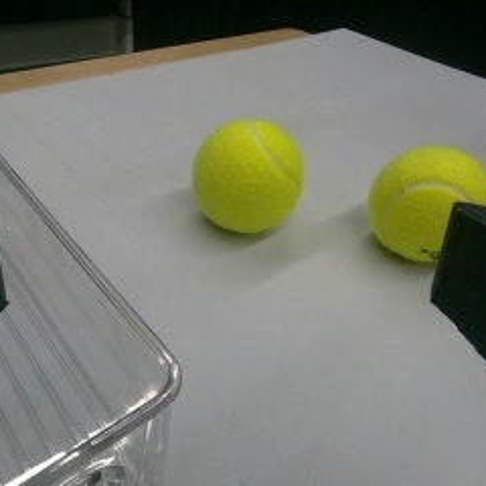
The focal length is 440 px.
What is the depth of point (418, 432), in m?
0.181
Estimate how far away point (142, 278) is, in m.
0.238
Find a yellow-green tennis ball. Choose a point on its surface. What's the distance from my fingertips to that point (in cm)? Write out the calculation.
Where the fingertips would meet: at (218, 224), depth ≈ 10.8 cm
Yellow-green tennis ball: at (436, 177), depth ≈ 22.9 cm
Ahead = object depth - fingertip depth = 22.9 - 10.8 = 12.1 cm
Right of the fingertips ≈ 12.0 cm
Down from the fingertips ≈ -3.0 cm
Straight-line distance = sqrt(ahead^2 + right^2 + down^2) = sqrt(12.1^2 + 12.0^2 + (-3.0)^2) = 17.3 cm
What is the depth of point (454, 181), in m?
0.227
